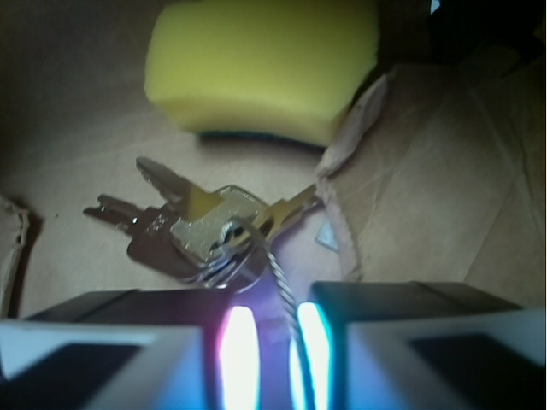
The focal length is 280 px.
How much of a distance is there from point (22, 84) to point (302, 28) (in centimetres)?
9.7

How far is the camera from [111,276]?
0.083 metres

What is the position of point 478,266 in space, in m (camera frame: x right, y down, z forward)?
(0.057, 0.015, 0.070)

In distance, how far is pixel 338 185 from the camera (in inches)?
3.00

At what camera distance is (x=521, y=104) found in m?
0.068

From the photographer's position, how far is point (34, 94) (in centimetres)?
9.3

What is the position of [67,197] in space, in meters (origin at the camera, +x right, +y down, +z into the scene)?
(-0.065, -0.004, 0.093)

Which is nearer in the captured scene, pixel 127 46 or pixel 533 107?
pixel 533 107

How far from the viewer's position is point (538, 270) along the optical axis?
6.6 centimetres

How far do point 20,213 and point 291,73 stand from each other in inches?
3.78

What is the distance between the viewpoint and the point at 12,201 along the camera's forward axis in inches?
3.71

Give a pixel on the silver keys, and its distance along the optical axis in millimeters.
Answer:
[206, 231], 79 millimeters

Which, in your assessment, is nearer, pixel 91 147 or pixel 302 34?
pixel 302 34

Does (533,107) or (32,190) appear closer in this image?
(533,107)

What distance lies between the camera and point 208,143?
9.3 centimetres

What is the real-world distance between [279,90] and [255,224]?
0.034 meters

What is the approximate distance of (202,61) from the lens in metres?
0.063

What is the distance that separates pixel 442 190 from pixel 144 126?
96mm
